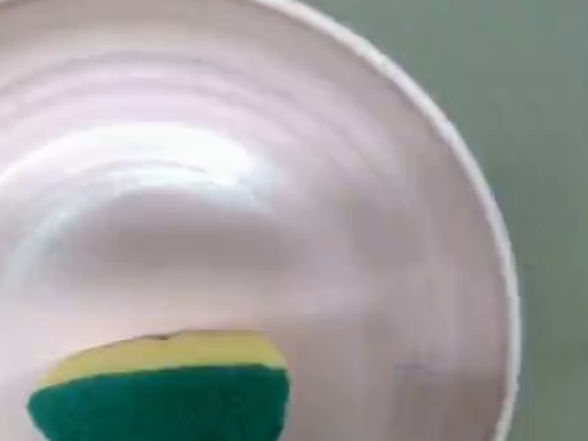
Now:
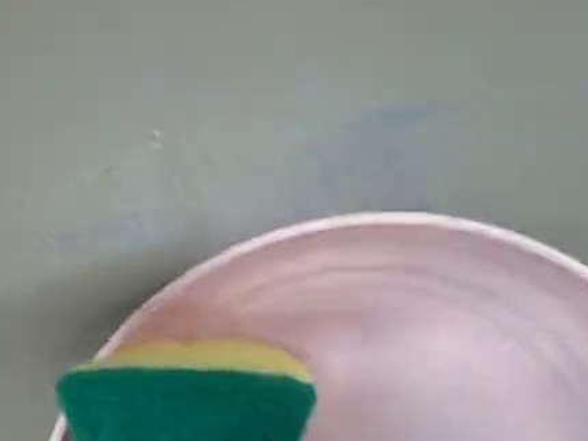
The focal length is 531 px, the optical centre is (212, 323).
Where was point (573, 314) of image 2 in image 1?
[376, 122]
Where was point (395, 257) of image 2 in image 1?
[178, 42]
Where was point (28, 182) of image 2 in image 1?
out of view
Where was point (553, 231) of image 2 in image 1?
[375, 32]
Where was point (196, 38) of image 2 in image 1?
out of view
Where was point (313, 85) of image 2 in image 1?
out of view
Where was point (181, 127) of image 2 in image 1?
out of view
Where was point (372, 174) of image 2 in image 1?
out of view
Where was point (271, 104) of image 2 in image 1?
out of view
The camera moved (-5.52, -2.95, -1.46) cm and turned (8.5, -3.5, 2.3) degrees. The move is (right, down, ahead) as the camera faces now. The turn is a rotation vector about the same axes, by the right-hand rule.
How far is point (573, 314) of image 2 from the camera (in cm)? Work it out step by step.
Match in image 1: (376, 122)
Lens distortion: small
Without the rotation = (376, 122) rotated by (-8.5, 3.5, -2.3) degrees = (398, 198)
Disparity in x = 398 - 573 = -175 px
Pixels from centre = 398 - 212 = 186 px
Depth = (focal length · move right - pixels from centre · move ahead) / disparity = (531 · (-5.52) - 186 · (-1.46)) / (-175) = (-2931.12 - (-271.56)) / (-175) = -2659.56 / (-175) = 15.2 cm
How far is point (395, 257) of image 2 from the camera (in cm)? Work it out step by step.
Match in image 1: (178, 42)
Lens distortion: small
Without the rotation = (178, 42) rotated by (-8.5, 3.5, -2.3) degrees = (203, 138)
Disparity in x = 203 - 395 = -192 px
Pixels from centre = 203 - 212 = -9 px
Depth = (focal length · move right - pixels from centre · move ahead) / disparity = (531 · (-5.52) - (-9) · (-1.46)) / (-192) = (-2931.12 - 13.14) / (-192) = -2944.26 / (-192) = 15.3 cm
